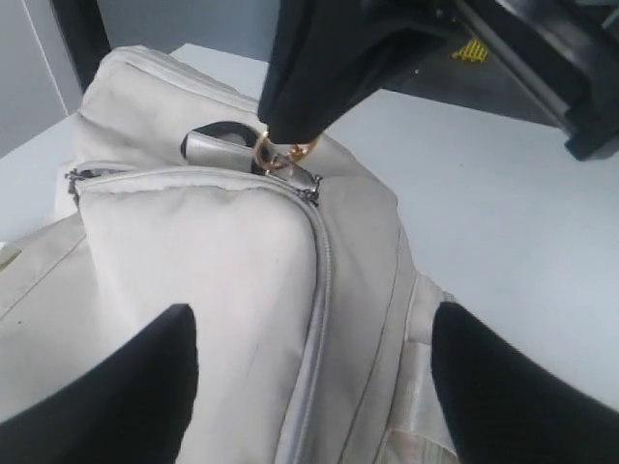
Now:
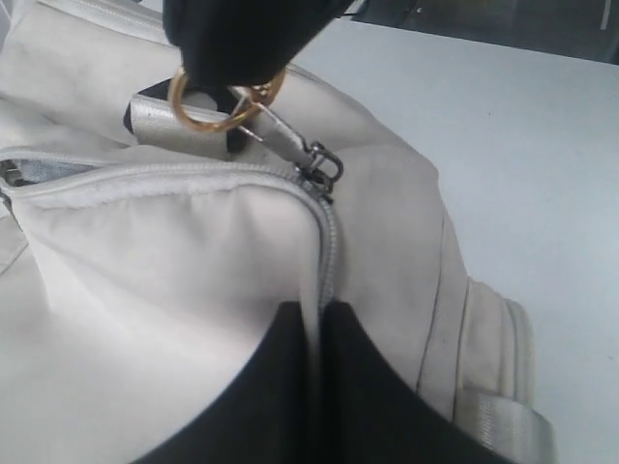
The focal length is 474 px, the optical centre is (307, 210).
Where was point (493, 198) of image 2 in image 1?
[463, 227]
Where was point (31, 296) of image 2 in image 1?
[91, 266]
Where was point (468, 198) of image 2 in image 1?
[442, 226]
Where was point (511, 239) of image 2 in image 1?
[474, 260]
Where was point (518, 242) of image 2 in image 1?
[480, 262]
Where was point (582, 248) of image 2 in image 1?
[533, 270]
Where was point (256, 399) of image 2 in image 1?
on the gripper
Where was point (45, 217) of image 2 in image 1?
[114, 203]
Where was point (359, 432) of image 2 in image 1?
on the gripper
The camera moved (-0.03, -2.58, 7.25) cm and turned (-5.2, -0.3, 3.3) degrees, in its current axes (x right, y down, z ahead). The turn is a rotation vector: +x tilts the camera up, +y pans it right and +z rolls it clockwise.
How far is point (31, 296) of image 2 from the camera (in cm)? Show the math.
Same point in image 1: (91, 266)
Lens distortion: small
Corrected for the turn = (91, 266) rotated by (5.2, 0.3, -3.3) degrees = (98, 235)
Parallax in x = 98 - 31 = 67 px
Pixels from centre = 98 - 307 = -209 px
Depth = (focal length × move right - pixels from centre × move ahead) / parallax = (474 × (-0.03) - (-209) × 7.25) / 67 = (-14.22 - (-1515.25)) / 67 = 1501.03 / 67 = 22.4 cm
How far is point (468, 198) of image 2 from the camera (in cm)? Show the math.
Same point in image 1: (442, 226)
Lens distortion: small
Corrected for the turn = (442, 226) rotated by (5.2, 0.3, -3.3) degrees = (444, 175)
Parallax in x = 444 - 468 = -24 px
Pixels from centre = 444 - 307 = 137 px
Depth = (focal length × move right - pixels from centre × move ahead) / parallax = (474 × (-0.03) - 137 × 7.25) / (-24) = (-14.22 - 993.25) / (-24) = -1007.47 / (-24) = 42.0 cm
